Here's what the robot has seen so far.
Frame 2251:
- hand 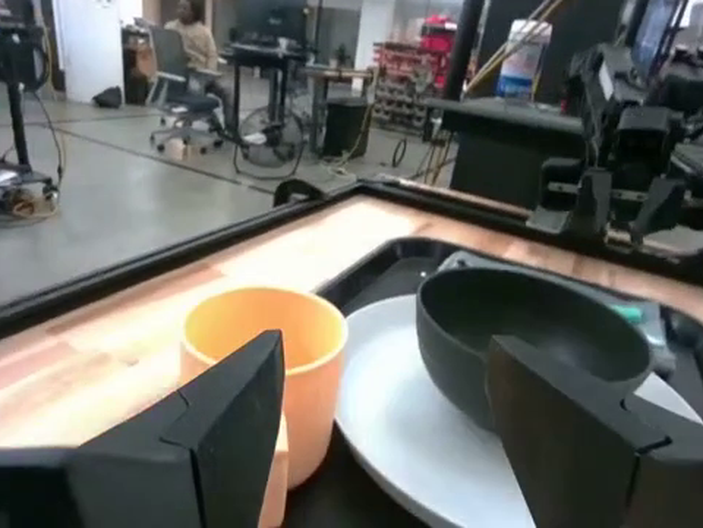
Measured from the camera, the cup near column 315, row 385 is 8.8 in away.
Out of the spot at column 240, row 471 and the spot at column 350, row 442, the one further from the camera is the spot at column 350, row 442.
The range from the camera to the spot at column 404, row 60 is 188.2 in.
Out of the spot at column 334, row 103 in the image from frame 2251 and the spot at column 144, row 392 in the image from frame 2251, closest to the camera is the spot at column 144, row 392 in the image from frame 2251.
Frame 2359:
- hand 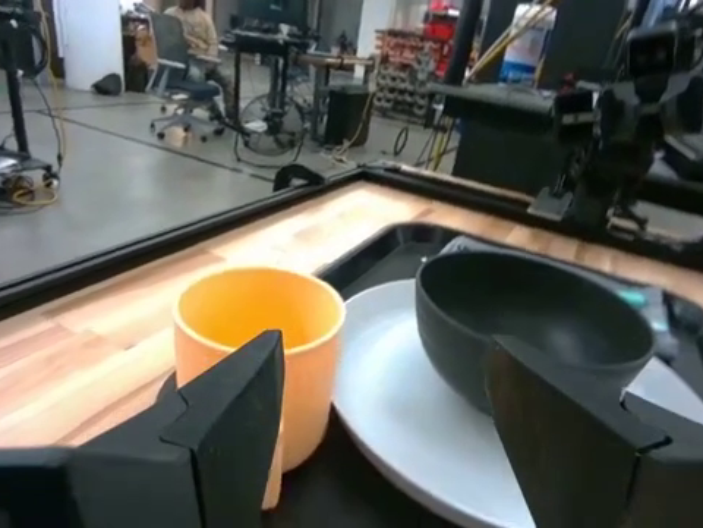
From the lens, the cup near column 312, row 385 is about 8.9 in away.
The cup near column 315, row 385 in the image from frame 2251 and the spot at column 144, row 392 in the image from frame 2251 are 5.8 in apart.
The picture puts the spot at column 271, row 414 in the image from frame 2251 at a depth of 3.6 in.
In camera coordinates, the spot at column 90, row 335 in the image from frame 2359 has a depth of 13.2 in.
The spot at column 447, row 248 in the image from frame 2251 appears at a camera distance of 23.0 in.
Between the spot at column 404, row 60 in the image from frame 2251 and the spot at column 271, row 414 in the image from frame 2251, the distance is 202.9 in.
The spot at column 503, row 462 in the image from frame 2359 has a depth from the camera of 10.4 in.
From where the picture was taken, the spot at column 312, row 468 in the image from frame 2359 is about 10.0 in away.
